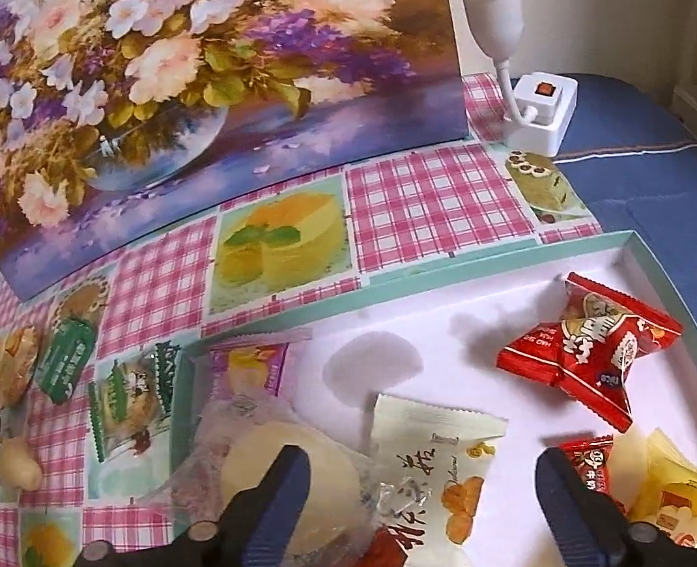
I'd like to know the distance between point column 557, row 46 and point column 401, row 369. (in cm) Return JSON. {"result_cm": 42.0}
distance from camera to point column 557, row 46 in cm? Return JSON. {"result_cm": 36.5}
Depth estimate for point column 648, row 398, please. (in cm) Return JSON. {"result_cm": 16.3}
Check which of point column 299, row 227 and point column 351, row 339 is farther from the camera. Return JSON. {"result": "point column 299, row 227"}
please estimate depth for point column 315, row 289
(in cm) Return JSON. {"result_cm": 27.2}
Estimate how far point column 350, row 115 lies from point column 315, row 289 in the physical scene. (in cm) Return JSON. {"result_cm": 15.9}
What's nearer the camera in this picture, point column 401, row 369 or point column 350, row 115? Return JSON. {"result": "point column 401, row 369"}
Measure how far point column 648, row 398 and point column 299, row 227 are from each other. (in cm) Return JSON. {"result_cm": 27.0}
